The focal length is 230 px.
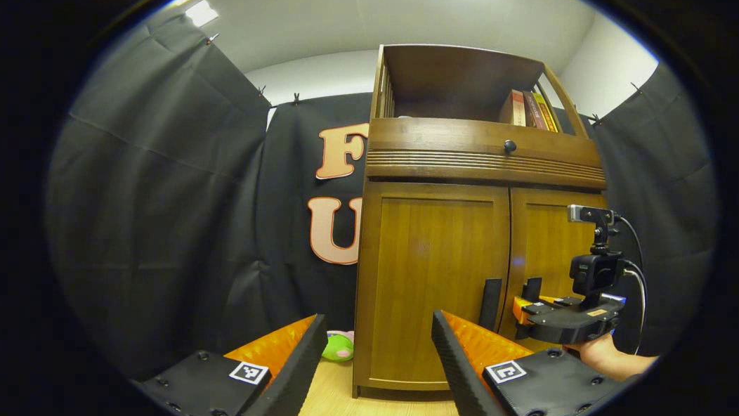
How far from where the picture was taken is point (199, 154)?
65.9 centimetres

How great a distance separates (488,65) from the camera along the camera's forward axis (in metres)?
0.58

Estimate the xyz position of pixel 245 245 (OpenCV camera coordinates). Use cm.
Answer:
(-56.2, 18.8, 89.3)

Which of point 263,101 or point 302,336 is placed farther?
point 263,101

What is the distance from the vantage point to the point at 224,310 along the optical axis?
0.71m

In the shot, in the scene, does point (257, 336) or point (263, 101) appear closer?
point (257, 336)

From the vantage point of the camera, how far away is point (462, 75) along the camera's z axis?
0.68 metres

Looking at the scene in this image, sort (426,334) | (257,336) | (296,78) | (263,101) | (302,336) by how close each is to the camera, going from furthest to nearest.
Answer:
(296,78) → (263,101) → (257,336) → (426,334) → (302,336)

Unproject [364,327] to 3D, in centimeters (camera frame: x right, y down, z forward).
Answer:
(-1.2, 26.5, 38.2)

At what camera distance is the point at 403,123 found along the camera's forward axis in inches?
17.66

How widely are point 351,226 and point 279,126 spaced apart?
77.8cm

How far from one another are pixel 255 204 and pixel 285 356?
1048 mm

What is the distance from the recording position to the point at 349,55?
1.79m

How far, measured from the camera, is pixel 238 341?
0.70 meters

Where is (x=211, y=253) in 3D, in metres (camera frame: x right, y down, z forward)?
(-0.624, 0.195, 0.711)

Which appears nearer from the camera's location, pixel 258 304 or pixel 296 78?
pixel 258 304

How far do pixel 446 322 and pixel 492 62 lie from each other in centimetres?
90.5

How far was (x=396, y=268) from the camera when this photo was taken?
39.6 centimetres

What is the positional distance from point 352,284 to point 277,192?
618 mm

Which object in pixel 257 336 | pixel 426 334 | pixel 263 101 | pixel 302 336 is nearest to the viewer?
pixel 302 336

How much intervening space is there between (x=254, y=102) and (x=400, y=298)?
1.24 meters

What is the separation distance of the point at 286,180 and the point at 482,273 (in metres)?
0.99

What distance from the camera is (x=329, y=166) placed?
102.1cm
